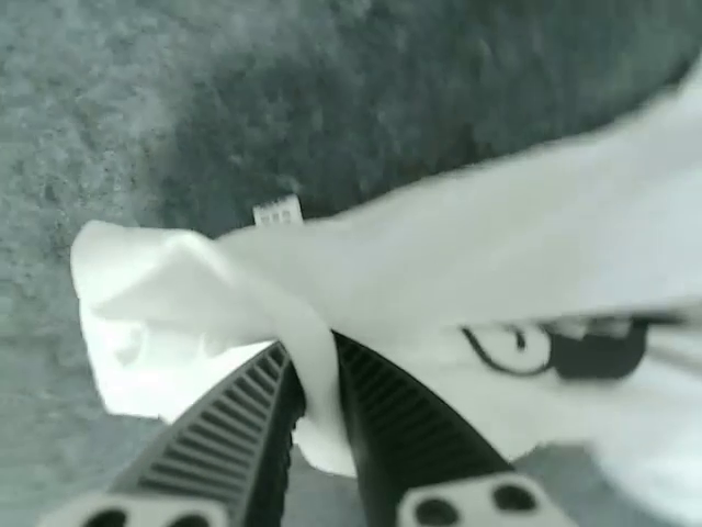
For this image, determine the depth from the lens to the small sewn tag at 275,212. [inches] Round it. Depth: 6in.
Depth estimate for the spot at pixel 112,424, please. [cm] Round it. Around 20cm.
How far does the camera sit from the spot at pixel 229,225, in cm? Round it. About 16cm from the camera.
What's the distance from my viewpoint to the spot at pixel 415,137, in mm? Somewhere near 154mm.
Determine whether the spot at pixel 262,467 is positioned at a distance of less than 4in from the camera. yes
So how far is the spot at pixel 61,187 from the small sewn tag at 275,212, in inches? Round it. The distance is about 3in.
